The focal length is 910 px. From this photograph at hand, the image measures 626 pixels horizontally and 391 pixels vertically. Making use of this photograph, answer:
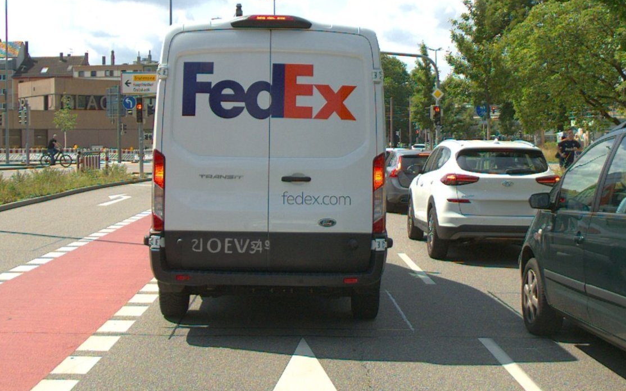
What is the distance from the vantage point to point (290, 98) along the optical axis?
7.27 m

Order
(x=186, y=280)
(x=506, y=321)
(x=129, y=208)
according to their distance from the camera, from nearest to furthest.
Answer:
(x=186, y=280) → (x=506, y=321) → (x=129, y=208)

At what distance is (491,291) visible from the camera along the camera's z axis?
10000 millimetres

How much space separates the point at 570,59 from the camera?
40.6m

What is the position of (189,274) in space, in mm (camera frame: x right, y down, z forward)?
(-972, 597, 7176)

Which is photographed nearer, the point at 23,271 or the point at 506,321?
the point at 506,321

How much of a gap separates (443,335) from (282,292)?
5.10 feet

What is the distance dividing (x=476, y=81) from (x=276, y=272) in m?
20.7

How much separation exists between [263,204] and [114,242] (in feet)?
25.2

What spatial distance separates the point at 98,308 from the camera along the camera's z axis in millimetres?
8657

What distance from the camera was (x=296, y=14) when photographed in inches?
284

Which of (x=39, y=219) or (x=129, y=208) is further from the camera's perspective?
(x=129, y=208)

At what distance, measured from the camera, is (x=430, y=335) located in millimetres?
7621

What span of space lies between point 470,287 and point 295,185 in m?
3.69

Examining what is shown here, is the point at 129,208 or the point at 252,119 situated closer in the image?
the point at 252,119

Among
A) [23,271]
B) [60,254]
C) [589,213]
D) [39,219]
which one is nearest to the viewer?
[589,213]

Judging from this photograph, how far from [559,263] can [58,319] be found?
171 inches

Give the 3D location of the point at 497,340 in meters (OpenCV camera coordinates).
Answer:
(1.50, 1.12, 7.46)

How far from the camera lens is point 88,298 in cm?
917

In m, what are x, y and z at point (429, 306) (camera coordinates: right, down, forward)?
(1.15, 1.04, 9.05)

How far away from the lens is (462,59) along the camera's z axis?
26770 mm

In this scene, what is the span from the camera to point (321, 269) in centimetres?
726

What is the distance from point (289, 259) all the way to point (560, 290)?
2.13m
